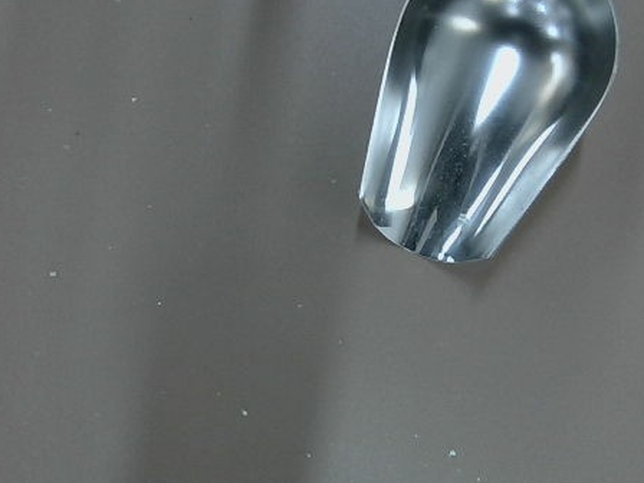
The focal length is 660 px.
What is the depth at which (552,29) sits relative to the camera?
299 millimetres

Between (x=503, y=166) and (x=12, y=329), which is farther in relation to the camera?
(x=12, y=329)

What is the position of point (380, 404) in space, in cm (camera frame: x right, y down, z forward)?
(2.9, 8.1, 32.8)

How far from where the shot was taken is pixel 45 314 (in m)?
0.347

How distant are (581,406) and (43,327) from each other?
0.890 feet

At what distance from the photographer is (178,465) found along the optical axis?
33.7cm

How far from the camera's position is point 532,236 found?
1.064ft

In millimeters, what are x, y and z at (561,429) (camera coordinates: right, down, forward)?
(117, 92, 319)

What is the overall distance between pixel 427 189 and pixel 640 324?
125 mm

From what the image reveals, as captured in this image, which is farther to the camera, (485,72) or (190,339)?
(190,339)

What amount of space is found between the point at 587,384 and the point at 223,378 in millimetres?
180

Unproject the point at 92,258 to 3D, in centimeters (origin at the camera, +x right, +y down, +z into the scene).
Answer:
(-11.5, 0.8, 34.6)

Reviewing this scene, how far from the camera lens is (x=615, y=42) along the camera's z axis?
284mm

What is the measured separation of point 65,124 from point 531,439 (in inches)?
11.14

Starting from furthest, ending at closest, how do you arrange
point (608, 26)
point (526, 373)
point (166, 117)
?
point (166, 117) → point (526, 373) → point (608, 26)

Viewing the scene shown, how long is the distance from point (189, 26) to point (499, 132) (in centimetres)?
16.8

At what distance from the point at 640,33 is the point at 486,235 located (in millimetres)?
133

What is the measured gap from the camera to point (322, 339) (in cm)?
33.2

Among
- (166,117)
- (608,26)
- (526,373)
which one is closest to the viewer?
(608,26)

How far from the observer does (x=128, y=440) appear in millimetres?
340

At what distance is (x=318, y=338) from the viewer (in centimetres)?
33.2

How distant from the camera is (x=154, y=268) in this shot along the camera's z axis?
0.342 meters

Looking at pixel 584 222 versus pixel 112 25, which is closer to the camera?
pixel 584 222
